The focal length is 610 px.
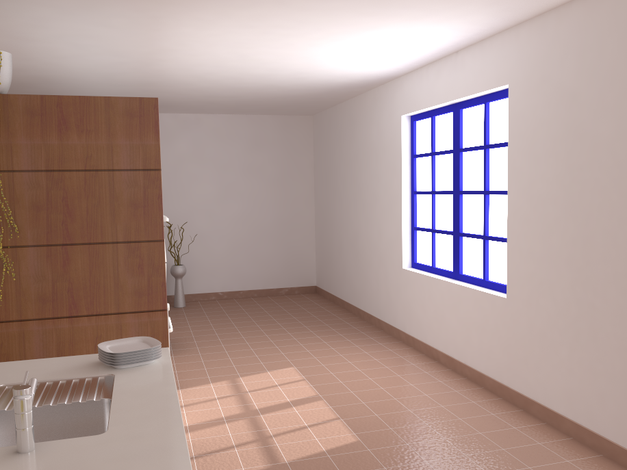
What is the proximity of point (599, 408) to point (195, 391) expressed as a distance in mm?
2724

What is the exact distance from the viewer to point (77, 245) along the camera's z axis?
334 centimetres

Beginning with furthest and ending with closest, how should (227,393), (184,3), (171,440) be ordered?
(227,393) > (184,3) > (171,440)

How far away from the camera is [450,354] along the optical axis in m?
4.92

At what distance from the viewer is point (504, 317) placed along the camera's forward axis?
13.6 feet

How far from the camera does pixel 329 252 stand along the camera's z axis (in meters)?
7.99

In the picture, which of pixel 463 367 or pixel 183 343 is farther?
pixel 183 343

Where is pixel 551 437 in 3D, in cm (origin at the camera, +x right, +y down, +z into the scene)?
(139, 119, 351)

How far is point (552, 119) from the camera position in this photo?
3.60 m

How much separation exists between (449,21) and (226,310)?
15.7 ft

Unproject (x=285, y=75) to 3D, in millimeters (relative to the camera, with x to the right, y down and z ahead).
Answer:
(-249, -1432, 5487)

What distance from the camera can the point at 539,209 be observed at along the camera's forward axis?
12.3 feet

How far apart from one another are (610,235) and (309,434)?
6.73 feet

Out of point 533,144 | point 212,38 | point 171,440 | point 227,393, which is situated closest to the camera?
point 171,440

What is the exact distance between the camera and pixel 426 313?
530 cm

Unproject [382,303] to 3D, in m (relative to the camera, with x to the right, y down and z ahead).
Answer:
(0.72, 0.71, 6.29)

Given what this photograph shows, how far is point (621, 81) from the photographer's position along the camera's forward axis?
10.1 ft

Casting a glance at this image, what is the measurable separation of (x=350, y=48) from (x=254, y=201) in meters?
4.15

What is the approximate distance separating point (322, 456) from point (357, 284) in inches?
147

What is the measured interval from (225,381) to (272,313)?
2566mm

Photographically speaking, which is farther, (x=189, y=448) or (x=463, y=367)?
(x=463, y=367)

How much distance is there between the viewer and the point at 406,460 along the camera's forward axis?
129 inches

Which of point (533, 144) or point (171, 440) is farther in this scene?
point (533, 144)
